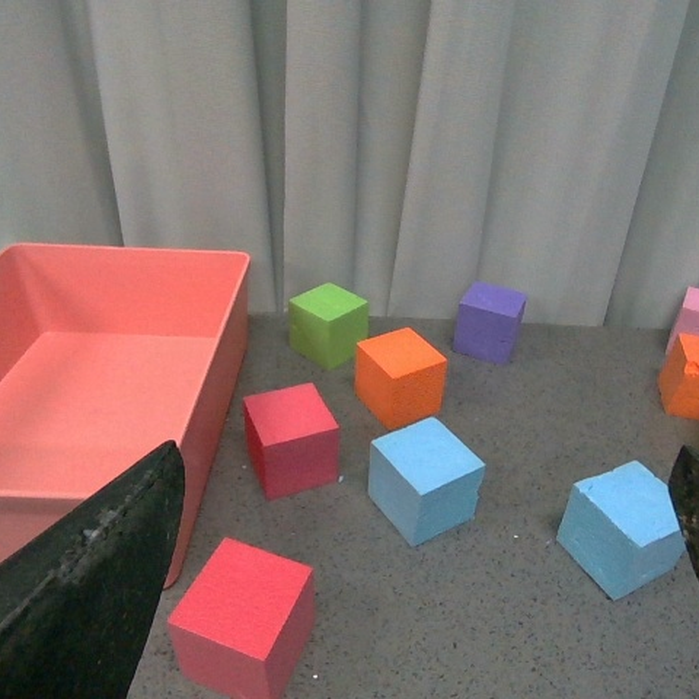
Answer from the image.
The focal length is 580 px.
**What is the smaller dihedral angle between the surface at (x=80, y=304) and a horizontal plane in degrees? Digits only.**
89

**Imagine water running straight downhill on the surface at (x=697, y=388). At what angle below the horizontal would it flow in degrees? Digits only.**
85

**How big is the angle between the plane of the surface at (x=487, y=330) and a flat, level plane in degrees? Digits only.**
87

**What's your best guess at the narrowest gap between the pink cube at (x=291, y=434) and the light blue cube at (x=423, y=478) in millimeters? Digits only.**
27

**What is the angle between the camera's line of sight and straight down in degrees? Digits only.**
58

